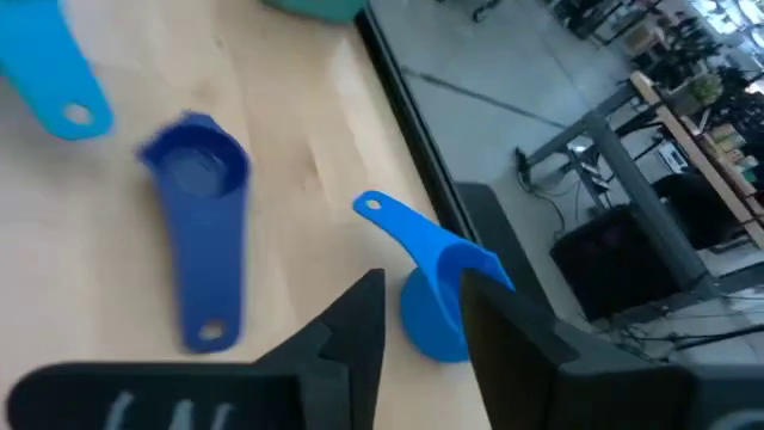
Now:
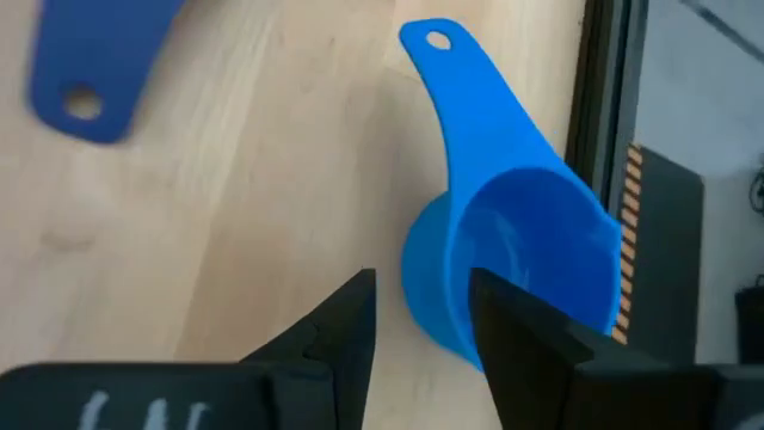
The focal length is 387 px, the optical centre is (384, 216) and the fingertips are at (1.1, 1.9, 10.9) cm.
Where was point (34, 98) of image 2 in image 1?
[186, 340]
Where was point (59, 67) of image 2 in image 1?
[196, 314]
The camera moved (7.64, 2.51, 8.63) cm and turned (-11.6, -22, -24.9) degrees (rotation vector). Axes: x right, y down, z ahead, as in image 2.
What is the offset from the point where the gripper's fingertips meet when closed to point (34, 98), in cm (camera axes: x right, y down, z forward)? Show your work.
Match in image 1: (186, 340)
Lens distortion: small
Corrected for the turn = (186, 340) rotated by (11.6, 22, 24.9) degrees = (336, 199)
Parallax in x = 336 - 34 = 302 px
Pixels from centre = 336 - 384 = -48 px
Depth = (focal length · move right - pixels from centre · move ahead) / parallax = (387 · 7.64 - (-48) · 8.63) / 302 = (2956.68 - (-414.24)) / 302 = 3370.92 / 302 = 11.2 cm
Right of the camera ≈ -10.3 cm
Down from the camera ≈ -3.5 cm
Offset = (right, down, depth) - fingertips = (-10.3, -3.5, 11.2) - (1.1, 1.9, 10.9) = (-11.4, -5.4, 0.3) cm
If I closed now, would that point be between the fingertips? no
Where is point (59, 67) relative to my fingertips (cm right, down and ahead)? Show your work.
Match in image 1: (196, 314)
Lens distortion: small
Corrected for the turn = (196, 314) rotated by (11.6, 22, 24.9) degrees = (351, 182)
Parallax in x = 351 - 59 = 292 px
Pixels from centre = 351 - 384 = -33 px
Depth = (focal length · move right - pixels from centre · move ahead) / parallax = (387 · 7.64 - (-33) · 8.63) / 292 = (2956.68 - (-284.79)) / 292 = 3241.47 / 292 = 11.1 cm
Right of the camera ≈ -9.5 cm
Down from the camera ≈ -4.3 cm
Offset = (right, down, depth) - fingertips = (-9.5, -4.3, 11.1) - (1.1, 1.9, 10.9) = (-10.6, -6.2, 0.2) cm
If I closed now, would that point be between the fingertips? no
